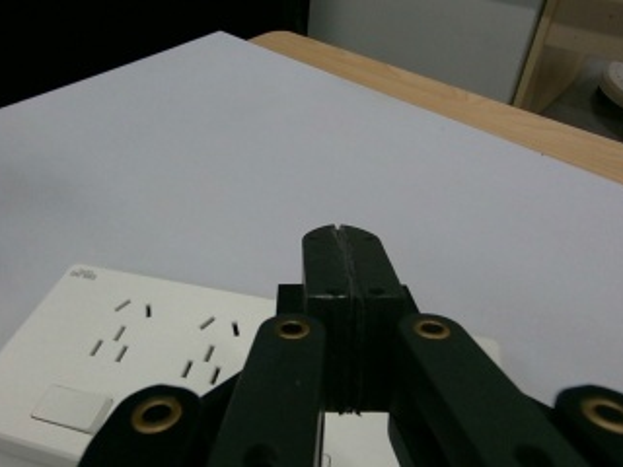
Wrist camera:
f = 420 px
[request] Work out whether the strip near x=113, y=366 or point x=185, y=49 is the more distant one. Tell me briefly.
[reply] Point x=185, y=49 is further.
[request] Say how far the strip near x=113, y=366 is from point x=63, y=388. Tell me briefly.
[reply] Approximately 0.02 m.
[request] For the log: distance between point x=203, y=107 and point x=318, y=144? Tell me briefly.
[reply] My estimate is 0.12 m.
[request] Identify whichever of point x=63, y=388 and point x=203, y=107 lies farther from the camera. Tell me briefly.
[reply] Point x=203, y=107.
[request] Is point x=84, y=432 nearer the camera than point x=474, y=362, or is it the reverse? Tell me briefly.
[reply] Looks like point x=474, y=362.
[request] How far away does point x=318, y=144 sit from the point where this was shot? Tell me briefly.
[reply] Point x=318, y=144 sits about 0.34 m away.
